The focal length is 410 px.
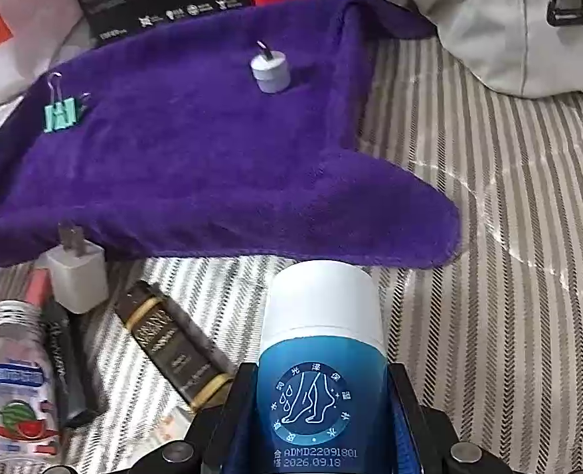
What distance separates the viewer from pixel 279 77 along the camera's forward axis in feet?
0.836

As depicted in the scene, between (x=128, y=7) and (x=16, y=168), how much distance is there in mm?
215

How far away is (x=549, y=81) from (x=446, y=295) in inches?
5.98

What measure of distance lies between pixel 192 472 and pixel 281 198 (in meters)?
0.112

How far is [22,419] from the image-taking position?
0.462 feet

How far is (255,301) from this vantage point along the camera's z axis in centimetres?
18.2

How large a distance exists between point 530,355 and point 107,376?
192 millimetres

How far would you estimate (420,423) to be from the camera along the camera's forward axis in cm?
7.9

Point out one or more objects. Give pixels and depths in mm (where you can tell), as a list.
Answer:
- white plug adapter [78,274]: 185 mm
- clear bottle [18,390]
- dark tube [174,350]: 167 mm
- blue-and-white bottle [321,390]: 91 mm

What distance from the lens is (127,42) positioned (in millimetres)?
324

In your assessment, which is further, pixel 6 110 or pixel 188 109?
pixel 6 110

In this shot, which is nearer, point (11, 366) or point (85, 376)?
point (11, 366)

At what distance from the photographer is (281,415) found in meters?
0.089

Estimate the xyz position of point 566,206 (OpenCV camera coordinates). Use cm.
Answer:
(13.7, -1.8, 17.1)

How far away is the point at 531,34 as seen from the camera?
175 mm

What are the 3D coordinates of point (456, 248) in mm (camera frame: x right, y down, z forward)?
(72, 4, 170)

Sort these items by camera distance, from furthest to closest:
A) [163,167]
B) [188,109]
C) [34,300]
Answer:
[188,109] → [163,167] → [34,300]

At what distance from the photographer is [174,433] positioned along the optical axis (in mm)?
151
